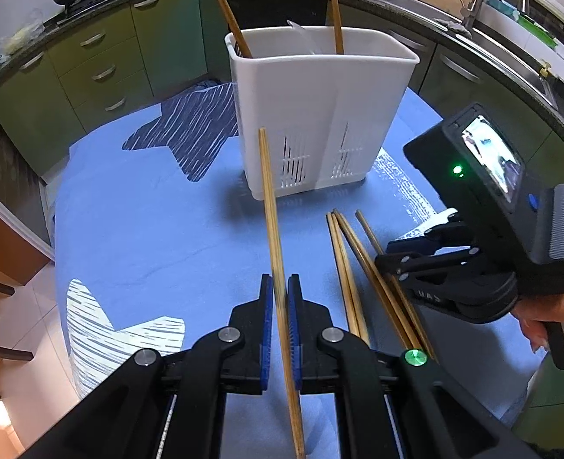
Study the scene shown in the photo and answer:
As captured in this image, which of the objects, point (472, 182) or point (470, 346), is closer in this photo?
point (472, 182)

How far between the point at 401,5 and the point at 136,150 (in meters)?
0.902

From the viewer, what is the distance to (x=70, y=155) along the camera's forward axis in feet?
1.048

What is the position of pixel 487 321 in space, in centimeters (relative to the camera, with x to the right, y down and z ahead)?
(11.0, 5.1, 10.6)

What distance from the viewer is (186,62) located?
1.342m

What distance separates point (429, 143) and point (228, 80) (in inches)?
63.84

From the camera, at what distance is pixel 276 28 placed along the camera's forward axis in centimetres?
16.5

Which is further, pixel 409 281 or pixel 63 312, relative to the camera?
pixel 63 312

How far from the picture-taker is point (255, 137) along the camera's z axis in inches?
7.56

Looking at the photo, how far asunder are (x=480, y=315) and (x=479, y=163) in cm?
7.9

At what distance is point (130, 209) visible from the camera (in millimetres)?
266

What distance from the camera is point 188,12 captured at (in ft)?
3.487

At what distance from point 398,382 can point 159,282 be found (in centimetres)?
22.1

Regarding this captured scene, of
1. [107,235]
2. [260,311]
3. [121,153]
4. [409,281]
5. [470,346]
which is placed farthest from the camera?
[121,153]

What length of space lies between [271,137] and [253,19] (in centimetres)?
114.5

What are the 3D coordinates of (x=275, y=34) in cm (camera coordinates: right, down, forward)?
(-0.5, -15.1, 16.8)

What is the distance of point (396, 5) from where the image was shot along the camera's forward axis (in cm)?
56.5

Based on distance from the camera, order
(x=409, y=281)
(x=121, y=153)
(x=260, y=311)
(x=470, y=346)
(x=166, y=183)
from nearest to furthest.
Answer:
1. (x=260, y=311)
2. (x=409, y=281)
3. (x=470, y=346)
4. (x=166, y=183)
5. (x=121, y=153)

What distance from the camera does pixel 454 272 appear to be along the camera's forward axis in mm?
138

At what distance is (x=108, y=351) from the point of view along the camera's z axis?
192mm

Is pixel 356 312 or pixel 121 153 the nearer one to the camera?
pixel 356 312

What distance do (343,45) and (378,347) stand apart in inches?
10.34

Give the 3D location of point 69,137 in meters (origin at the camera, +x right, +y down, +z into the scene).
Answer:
(-1.207, -0.507, 1.086)
